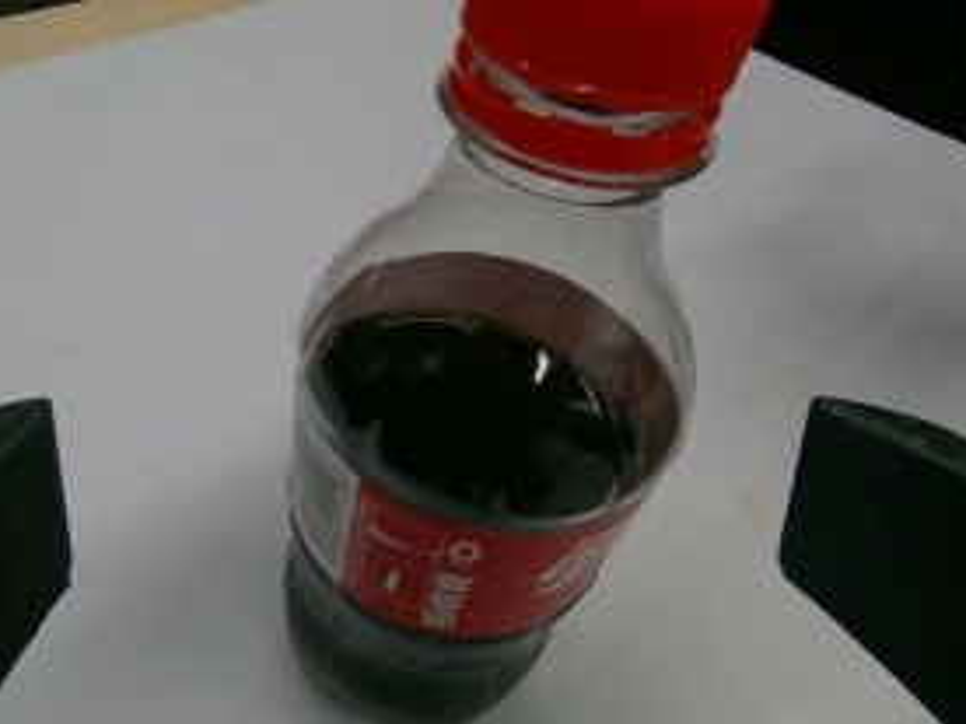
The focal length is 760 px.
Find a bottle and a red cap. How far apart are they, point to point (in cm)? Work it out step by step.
Bottle: at (495, 362), depth ≈ 10.6 cm
Red cap: at (607, 61), depth ≈ 8.3 cm
Difference across the image ≈ 3.3 cm
Depth difference = 10.6 − 8.3 = 2.3 cm
Straight-line distance = √(difference across the image² + depth difference²) = √(3.3² + 2.3²) = 4.0 cm
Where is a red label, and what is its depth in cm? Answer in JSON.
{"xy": [463, 582], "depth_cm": 11.8}
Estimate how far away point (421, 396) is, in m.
0.107
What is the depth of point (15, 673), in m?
0.181
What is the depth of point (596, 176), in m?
0.094
